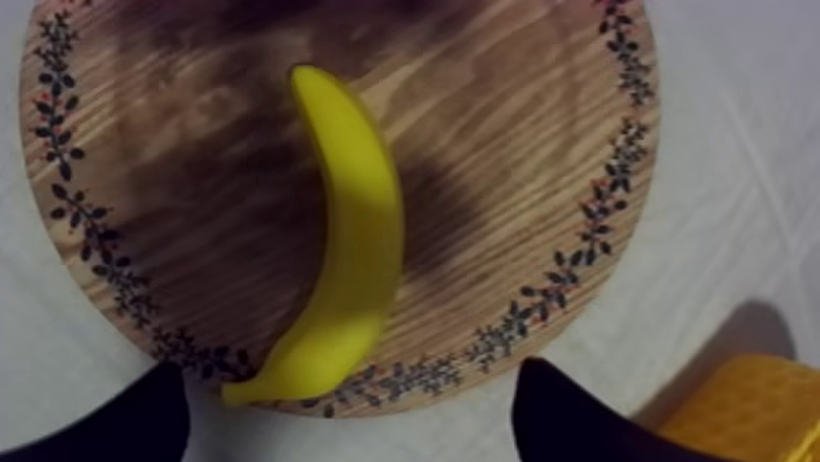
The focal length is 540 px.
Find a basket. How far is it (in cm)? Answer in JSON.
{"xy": [735, 415], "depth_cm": 24.4}
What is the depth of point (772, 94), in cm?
25.3
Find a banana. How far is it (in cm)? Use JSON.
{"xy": [356, 248], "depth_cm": 20.3}
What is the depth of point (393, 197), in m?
0.203
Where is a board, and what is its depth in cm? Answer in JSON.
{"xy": [170, 166], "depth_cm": 21.7}
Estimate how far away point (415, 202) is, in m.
0.236
